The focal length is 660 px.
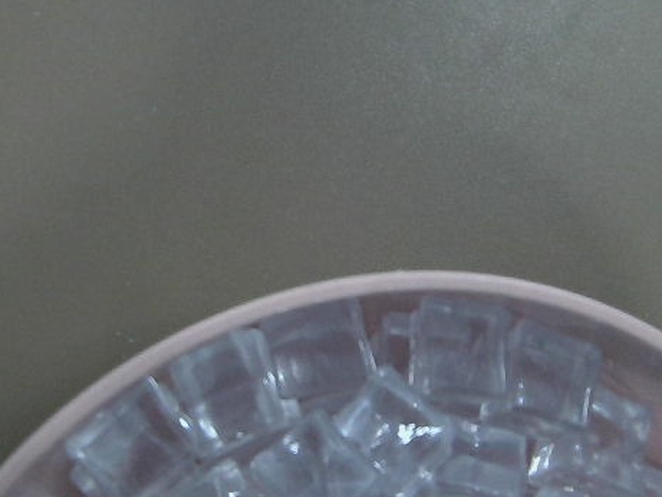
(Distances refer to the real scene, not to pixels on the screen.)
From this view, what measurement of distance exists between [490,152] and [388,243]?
47 mm

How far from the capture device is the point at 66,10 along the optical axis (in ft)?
0.667

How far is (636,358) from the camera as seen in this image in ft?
0.613

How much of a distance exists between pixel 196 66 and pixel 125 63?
22mm

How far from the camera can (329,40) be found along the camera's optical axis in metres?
0.216

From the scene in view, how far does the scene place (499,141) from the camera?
22.7 centimetres

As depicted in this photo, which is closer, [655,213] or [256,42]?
[256,42]

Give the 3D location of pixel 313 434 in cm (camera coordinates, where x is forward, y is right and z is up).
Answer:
(17.4, -0.5, -4.8)

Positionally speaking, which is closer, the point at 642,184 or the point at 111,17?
the point at 111,17

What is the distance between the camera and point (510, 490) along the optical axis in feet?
0.578

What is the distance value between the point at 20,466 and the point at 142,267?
6.8cm

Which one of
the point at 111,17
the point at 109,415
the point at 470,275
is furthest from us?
the point at 470,275

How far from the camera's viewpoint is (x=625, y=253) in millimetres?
237

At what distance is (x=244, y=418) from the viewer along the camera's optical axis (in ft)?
0.570

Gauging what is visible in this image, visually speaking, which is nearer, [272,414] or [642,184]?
[272,414]

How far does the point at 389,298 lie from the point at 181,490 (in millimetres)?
74

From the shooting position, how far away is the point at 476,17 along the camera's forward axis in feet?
0.733

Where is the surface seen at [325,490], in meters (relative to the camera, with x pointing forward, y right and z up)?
(0.171, -0.001, -0.061)

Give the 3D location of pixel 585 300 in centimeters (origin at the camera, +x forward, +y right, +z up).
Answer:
(23.6, 8.9, -1.8)

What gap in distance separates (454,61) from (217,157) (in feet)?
0.282

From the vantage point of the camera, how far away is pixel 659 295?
0.240m

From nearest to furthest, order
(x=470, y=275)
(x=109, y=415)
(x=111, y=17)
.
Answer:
1. (x=109, y=415)
2. (x=111, y=17)
3. (x=470, y=275)

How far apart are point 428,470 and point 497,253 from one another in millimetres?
84
